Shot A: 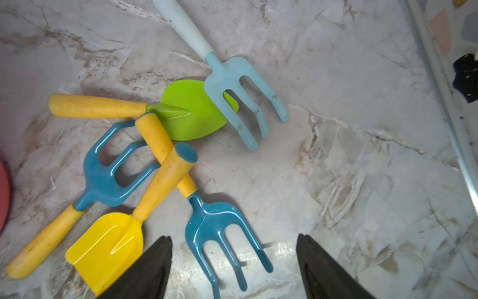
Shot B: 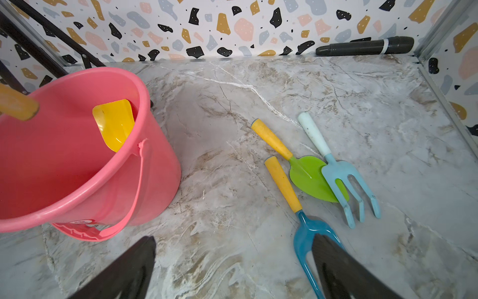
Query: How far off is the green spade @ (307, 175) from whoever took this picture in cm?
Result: 31.4
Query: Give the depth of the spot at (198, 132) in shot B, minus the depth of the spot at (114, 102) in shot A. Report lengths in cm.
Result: 20.1
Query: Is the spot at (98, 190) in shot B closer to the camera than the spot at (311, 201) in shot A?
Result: Yes
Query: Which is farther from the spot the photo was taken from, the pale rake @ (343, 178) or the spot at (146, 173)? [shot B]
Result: pale rake @ (343, 178)
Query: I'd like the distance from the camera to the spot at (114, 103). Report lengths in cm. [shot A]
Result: 19.8
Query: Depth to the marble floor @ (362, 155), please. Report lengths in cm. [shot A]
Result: 19.9
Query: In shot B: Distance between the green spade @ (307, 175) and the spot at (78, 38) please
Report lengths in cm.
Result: 81.5
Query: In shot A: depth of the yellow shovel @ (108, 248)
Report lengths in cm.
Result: 20.6
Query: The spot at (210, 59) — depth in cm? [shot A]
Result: 20.1
